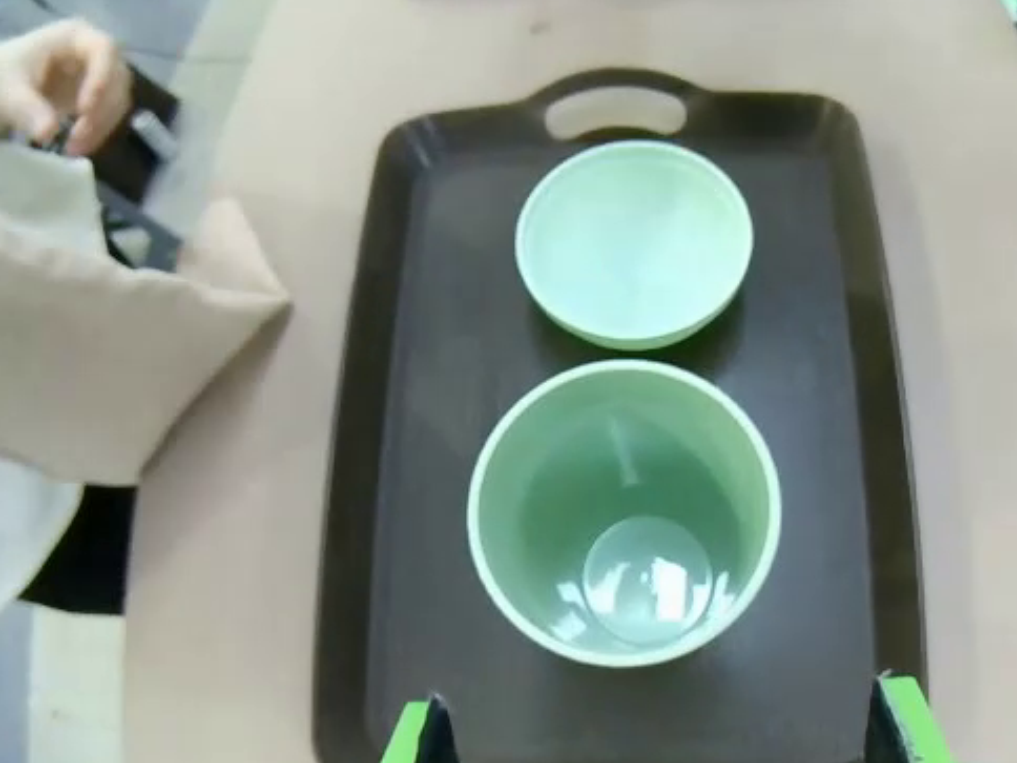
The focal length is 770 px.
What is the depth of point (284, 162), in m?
0.462
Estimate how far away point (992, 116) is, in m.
0.430
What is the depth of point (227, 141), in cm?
47.4
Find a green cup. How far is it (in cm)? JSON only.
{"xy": [625, 492], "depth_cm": 32.8}
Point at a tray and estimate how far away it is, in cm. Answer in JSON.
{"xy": [755, 717], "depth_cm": 34.0}
